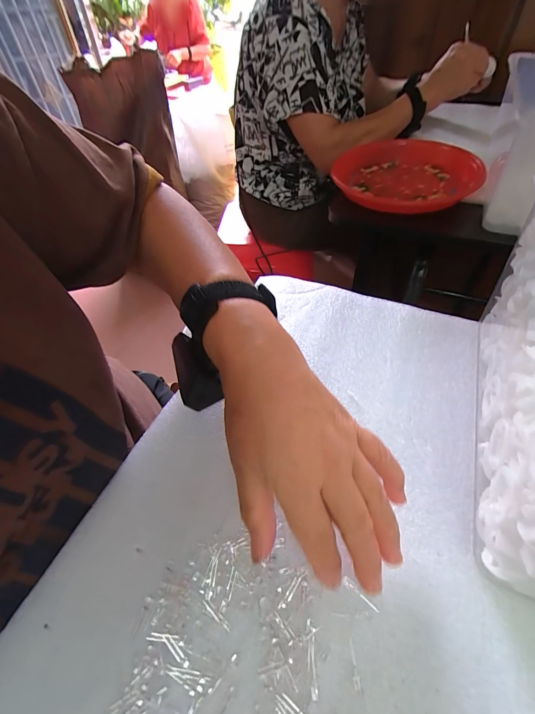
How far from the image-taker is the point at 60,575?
8.78 inches

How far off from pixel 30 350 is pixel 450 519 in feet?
0.97

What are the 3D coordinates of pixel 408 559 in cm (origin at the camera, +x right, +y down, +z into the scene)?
(9.2, 13.3, 22.4)

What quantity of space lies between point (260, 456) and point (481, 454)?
181mm

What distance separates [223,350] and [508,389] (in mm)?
204

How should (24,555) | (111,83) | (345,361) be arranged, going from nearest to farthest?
(24,555), (345,361), (111,83)

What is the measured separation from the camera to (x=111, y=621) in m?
0.20

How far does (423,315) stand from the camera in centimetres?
36.8

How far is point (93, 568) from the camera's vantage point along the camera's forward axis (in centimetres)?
22.6

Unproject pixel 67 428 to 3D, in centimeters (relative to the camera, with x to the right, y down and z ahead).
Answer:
(-13.1, 4.7, 22.3)

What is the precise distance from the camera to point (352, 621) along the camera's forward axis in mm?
202

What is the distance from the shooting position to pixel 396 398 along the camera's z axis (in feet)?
1.00

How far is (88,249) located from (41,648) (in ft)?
0.85

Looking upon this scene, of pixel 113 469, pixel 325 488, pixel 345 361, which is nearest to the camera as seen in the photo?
pixel 325 488

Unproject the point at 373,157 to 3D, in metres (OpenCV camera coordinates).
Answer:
(0.196, -0.366, 0.627)

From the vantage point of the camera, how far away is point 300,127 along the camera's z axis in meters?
0.67

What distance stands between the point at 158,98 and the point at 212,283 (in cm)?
128.5

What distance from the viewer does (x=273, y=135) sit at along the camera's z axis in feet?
2.42

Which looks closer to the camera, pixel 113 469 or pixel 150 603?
pixel 150 603

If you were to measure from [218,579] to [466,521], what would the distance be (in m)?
0.17

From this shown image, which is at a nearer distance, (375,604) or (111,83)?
(375,604)

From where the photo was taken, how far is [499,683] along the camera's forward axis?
7.36 inches
